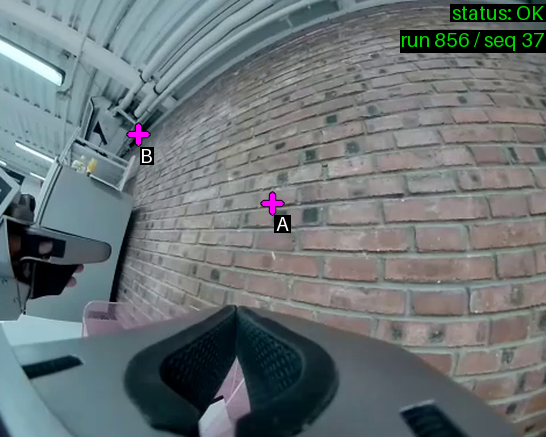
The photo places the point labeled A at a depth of 19.3 inches.
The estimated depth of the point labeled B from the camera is 69.2 inches.
